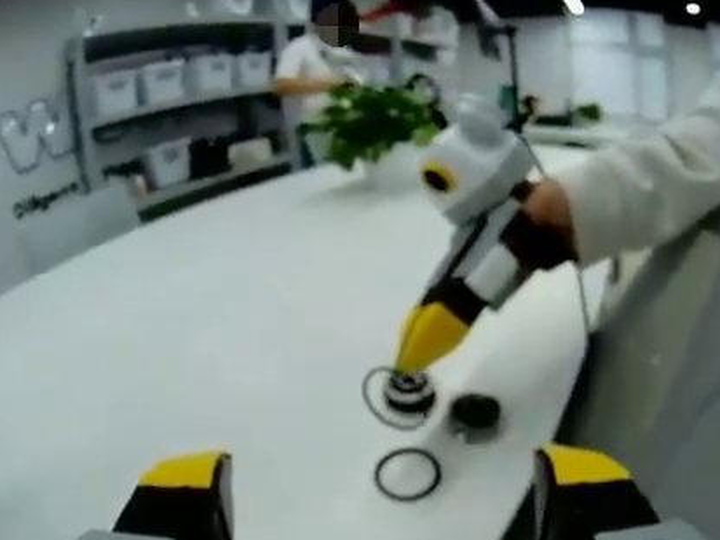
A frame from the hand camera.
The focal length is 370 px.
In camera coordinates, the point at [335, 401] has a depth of 11.8 inches.
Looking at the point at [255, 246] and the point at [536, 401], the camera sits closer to the point at [536, 401].
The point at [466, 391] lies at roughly 11.5 inches from the camera.
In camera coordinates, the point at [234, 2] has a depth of 76.1 inches.
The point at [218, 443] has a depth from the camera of 10.4 inches.
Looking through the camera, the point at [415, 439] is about 9.9 inches away.
